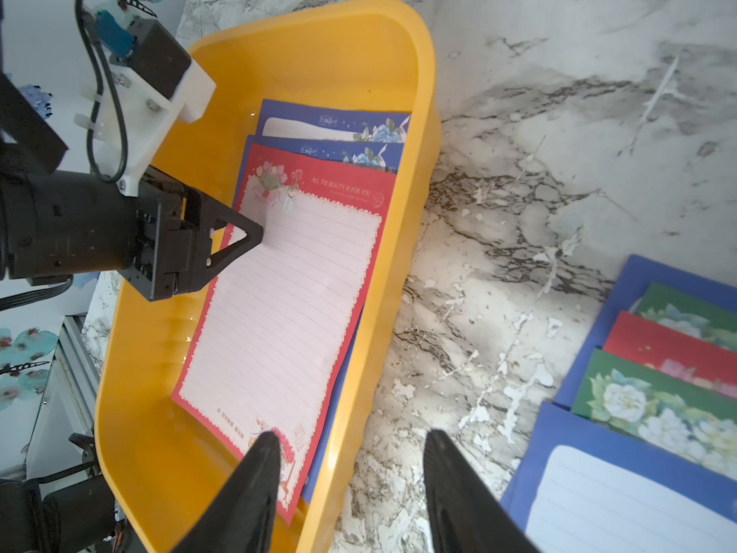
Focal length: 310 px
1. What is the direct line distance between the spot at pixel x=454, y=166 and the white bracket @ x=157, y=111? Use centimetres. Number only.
17.9
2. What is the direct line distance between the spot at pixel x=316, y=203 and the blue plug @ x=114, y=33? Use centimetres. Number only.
14.3
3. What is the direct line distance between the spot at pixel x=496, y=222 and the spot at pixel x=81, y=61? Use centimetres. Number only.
54.9
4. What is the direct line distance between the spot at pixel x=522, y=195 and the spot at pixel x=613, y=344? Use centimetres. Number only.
8.5
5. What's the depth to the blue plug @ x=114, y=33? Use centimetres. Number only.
14.1
